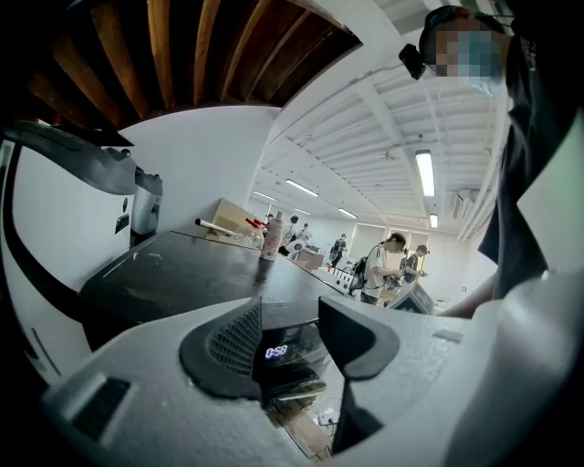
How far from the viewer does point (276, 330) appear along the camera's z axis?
182mm

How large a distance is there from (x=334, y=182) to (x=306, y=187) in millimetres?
949

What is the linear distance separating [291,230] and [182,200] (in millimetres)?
2585

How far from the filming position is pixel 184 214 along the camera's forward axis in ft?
4.01

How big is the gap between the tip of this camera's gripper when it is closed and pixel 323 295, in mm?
295

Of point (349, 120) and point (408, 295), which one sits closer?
point (408, 295)

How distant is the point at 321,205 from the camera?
17.174 ft

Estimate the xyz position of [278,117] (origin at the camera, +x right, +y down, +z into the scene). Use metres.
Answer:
(-0.192, -1.552, 1.546)

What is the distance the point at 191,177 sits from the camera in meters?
1.17

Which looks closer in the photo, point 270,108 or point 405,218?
point 270,108

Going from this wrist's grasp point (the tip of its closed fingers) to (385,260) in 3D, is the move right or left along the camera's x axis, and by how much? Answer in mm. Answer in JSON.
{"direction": "right", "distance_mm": 1123}

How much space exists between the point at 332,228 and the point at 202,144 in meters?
4.79

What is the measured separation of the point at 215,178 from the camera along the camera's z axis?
4.368ft

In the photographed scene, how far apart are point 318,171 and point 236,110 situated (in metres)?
2.56

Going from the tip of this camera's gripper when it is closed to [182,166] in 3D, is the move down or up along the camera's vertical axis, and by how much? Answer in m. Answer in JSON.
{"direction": "up", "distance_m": 0.709}

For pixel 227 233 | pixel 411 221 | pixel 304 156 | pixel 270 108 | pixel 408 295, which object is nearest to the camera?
pixel 408 295

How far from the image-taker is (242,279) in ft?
1.05

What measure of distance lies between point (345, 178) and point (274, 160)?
6.380ft

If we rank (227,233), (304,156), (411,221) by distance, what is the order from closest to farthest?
(227,233)
(304,156)
(411,221)

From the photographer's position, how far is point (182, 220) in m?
1.22

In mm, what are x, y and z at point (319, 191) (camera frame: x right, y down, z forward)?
(918, -1388, 4558)

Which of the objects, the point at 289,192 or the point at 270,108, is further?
the point at 289,192

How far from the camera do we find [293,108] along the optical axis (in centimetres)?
133.3

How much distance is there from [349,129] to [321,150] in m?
0.81

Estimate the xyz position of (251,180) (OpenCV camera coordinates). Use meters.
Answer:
(-0.506, -0.629, 1.586)

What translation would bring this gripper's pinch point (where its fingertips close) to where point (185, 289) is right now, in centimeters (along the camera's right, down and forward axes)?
(-19.6, 4.8, 8.5)

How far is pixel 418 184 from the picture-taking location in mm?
1971
